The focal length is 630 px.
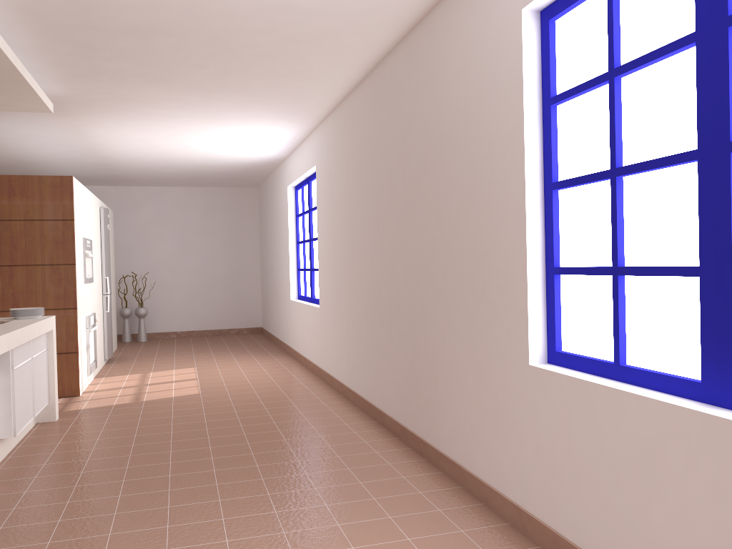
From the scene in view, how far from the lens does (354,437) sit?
417 centimetres

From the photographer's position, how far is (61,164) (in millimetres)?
8013

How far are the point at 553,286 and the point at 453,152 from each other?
992 millimetres

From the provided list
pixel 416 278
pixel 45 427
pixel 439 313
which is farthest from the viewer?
pixel 45 427

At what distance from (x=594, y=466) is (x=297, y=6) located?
2.63 m

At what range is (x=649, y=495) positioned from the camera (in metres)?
1.93

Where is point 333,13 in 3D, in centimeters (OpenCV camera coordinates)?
(-18, -142, 344)

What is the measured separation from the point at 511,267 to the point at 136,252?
28.9ft

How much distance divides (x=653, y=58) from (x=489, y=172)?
962 millimetres

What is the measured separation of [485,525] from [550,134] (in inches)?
65.4

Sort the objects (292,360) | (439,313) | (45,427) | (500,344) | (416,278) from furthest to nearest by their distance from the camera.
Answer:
(292,360)
(45,427)
(416,278)
(439,313)
(500,344)

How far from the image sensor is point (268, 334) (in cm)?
1007

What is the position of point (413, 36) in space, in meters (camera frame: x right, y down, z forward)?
(0.28, -1.39, 3.69)

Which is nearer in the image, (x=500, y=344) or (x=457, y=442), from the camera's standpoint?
(x=500, y=344)

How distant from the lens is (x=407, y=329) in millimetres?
3928

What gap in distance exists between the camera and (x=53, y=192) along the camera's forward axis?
224 inches

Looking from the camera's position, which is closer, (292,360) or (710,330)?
(710,330)

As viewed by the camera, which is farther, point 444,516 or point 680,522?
point 444,516

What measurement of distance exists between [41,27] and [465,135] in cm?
244

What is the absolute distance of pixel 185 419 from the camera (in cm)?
478

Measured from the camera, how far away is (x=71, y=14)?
3.36m

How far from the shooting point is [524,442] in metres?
2.62

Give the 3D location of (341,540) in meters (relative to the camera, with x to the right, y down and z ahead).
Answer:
(-0.10, 1.09, 2.61)
